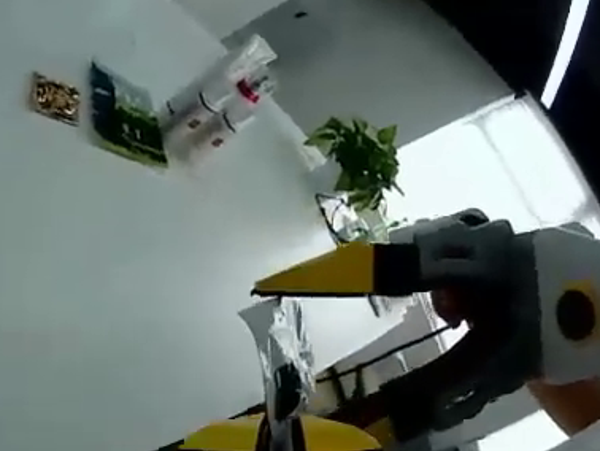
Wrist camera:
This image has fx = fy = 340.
**Taking the spot at pixel (345,335) as the closer one, how much farther is the spot at pixel (378,148)? Answer in a sentence.**
The depth of the spot at pixel (378,148) exceeds that of the spot at pixel (345,335) by 0.506 m.

**Looking at this photo, would you say the spot at pixel (142,351) is nearer to the camera than the spot at pixel (453,397)? Reply YES or NO.**
NO

**Straight-line distance, the spot at pixel (142,351) to the spot at pixel (203,329)? Answer in a sentence.**
Going straight from the spot at pixel (142,351) to the spot at pixel (203,329) covers 0.089 m.

